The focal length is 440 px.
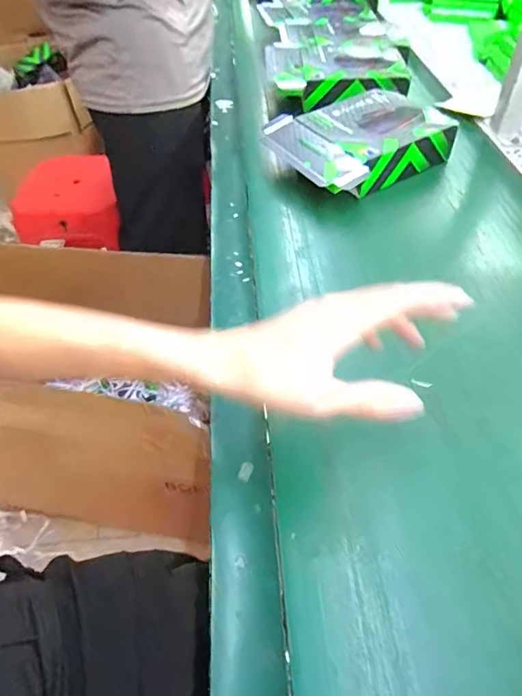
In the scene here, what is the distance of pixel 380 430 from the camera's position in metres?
0.391

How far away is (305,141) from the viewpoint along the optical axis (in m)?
0.626

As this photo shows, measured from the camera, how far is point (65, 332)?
0.334 m

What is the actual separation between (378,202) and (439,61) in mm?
721

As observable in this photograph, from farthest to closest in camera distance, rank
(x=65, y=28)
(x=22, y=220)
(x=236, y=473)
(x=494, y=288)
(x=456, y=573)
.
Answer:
(x=22, y=220) → (x=65, y=28) → (x=494, y=288) → (x=236, y=473) → (x=456, y=573)

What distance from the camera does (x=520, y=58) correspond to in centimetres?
62.3

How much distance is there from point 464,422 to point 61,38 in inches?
35.98

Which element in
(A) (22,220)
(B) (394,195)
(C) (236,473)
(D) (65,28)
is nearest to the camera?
(C) (236,473)

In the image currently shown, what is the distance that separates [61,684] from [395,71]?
93.9 centimetres

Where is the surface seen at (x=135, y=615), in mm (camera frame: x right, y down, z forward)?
(-129, 276, 452)

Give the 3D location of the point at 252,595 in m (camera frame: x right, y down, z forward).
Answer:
(-0.006, 0.176, 0.312)

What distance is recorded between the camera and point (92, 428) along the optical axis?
68.2 centimetres

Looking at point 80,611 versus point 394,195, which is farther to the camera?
point 394,195

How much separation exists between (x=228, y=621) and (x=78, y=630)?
0.720ft

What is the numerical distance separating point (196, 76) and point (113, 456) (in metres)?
0.715

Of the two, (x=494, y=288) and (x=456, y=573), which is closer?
(x=456, y=573)

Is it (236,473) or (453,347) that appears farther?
(453,347)

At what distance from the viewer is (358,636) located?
11.56 inches

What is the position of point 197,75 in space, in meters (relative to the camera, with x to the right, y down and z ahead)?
(-0.121, -0.523, 0.841)

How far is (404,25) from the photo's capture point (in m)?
1.095

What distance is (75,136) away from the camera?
180.9 cm

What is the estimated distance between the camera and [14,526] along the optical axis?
3.498 feet

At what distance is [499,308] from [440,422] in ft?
0.568
